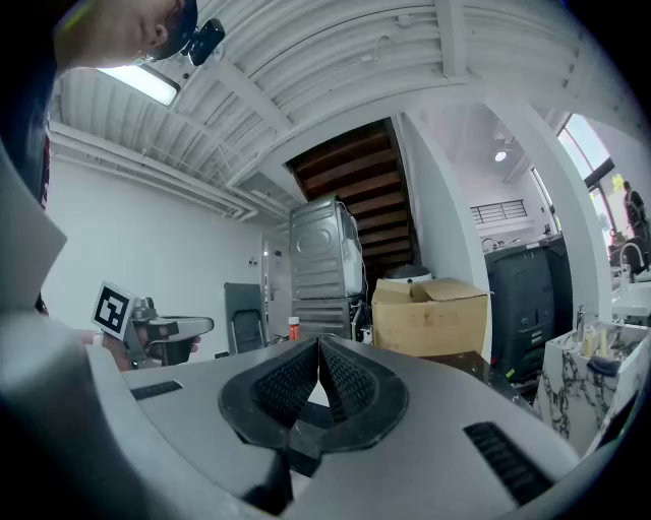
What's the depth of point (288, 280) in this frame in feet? 9.6
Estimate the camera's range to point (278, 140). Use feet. 4.0
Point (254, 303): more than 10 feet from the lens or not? nope
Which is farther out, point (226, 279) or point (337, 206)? point (226, 279)
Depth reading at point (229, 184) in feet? 5.1
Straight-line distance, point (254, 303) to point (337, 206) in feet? 6.1
